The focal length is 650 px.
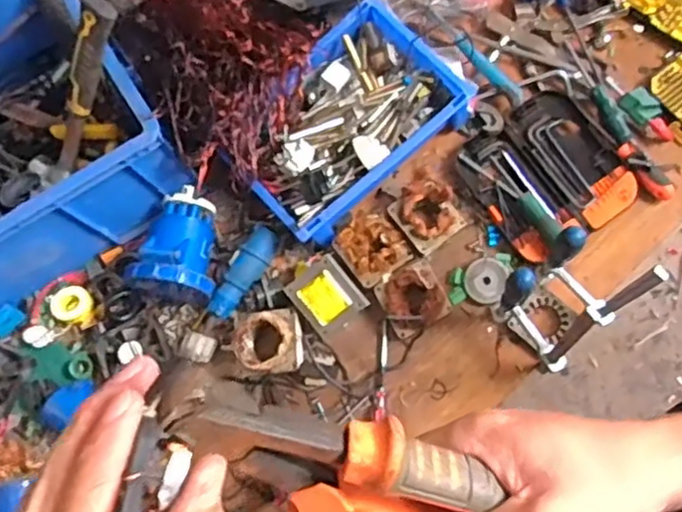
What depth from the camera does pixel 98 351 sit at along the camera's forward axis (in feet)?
3.10

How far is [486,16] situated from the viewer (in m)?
0.99

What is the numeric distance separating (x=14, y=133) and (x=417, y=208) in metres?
0.59

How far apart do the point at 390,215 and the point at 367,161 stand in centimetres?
8.0

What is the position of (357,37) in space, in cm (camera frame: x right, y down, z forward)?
(2.8, -31.5, 94.0)

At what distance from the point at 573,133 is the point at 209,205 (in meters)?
0.53

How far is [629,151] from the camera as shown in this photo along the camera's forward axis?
888mm

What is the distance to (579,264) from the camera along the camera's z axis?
2.928ft

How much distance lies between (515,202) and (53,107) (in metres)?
0.69

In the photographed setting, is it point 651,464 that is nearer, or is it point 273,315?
point 651,464

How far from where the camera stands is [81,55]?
2.803 feet

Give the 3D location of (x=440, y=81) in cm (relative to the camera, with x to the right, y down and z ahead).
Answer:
(14.3, -24.9, 91.0)

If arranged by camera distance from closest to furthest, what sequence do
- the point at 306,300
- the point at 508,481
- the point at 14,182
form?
the point at 508,481 < the point at 306,300 < the point at 14,182

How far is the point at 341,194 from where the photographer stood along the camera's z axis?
0.88m

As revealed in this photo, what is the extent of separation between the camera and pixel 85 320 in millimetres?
966

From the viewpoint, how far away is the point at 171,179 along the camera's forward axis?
928mm

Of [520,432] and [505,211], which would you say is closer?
[520,432]

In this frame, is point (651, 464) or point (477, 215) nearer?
point (651, 464)

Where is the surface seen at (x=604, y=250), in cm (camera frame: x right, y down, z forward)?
(37.5, -0.7, 87.6)

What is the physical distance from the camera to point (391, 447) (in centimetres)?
23.9

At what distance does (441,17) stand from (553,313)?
47.8 cm

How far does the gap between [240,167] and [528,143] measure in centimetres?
40.9

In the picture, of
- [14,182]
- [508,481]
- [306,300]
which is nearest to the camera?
[508,481]
